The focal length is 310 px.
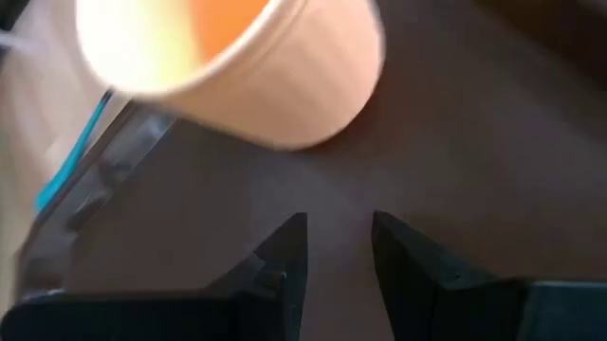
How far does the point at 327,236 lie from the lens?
0.510 ft

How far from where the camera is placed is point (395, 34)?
0.156 m

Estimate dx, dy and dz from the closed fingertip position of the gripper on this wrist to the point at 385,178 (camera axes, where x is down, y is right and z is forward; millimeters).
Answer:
(-15, 26, 39)

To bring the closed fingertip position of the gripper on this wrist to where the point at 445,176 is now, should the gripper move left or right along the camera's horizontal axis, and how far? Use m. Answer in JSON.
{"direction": "right", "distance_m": 0.050}

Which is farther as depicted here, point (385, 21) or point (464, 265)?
point (385, 21)

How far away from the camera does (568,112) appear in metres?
0.122

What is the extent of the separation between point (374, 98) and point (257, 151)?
0.072 m

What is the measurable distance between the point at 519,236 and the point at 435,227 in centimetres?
3.1

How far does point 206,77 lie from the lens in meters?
0.078

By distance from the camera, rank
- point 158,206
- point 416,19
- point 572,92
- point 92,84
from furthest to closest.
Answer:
point 92,84 → point 158,206 → point 416,19 → point 572,92

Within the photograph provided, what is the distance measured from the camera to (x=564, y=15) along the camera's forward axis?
119mm

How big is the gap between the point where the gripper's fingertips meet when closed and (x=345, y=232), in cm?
4.5

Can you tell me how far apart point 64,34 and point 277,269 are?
35.8 cm

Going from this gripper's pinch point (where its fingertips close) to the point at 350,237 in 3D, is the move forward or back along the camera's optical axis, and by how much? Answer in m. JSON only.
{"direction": "forward", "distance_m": 0.042}

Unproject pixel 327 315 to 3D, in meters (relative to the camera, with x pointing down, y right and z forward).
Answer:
(0.070, 0.009, 0.150)

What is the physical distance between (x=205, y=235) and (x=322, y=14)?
0.475 ft

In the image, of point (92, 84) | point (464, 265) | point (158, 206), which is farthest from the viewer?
point (92, 84)

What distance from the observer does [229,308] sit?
1.36 inches

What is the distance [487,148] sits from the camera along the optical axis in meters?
0.132

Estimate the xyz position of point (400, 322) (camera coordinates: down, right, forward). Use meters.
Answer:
(0.039, 0.024, 0.079)

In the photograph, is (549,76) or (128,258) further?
(128,258)

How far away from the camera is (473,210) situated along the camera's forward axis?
0.131 metres

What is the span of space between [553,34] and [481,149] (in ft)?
0.174

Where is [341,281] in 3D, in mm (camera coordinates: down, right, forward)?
(54, 16, 149)

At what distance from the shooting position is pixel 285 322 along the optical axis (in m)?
0.062

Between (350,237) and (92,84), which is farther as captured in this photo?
(92,84)

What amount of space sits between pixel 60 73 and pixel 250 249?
0.267 metres
